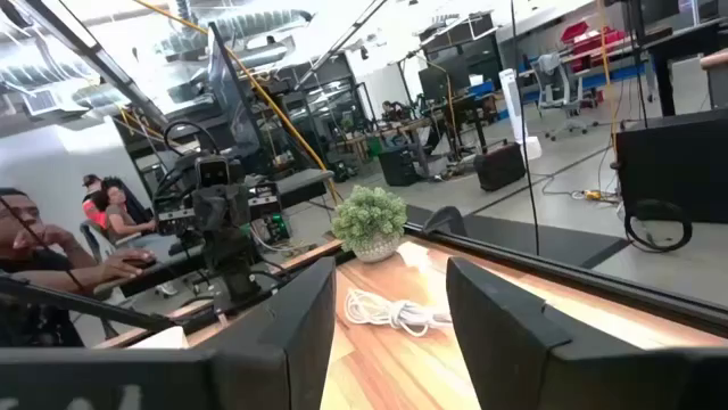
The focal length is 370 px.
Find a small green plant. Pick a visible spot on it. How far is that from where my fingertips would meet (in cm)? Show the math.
Where the fingertips would meet: at (399, 268), depth ≈ 10.9 cm
Small green plant: at (372, 212), depth ≈ 68.2 cm
Ahead = object depth − fingertip depth = 68.2 − 10.9 = 57.3 cm
Right of the fingertips ≈ 0.6 cm
Down from the fingertips ≈ -0.7 cm
Distance = √(ahead² + right² + down²) = √(57.3² + 0.6² + (-0.7)²) = 57.3 cm
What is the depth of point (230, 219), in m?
0.56
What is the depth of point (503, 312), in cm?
7.2
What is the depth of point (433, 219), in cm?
77.1
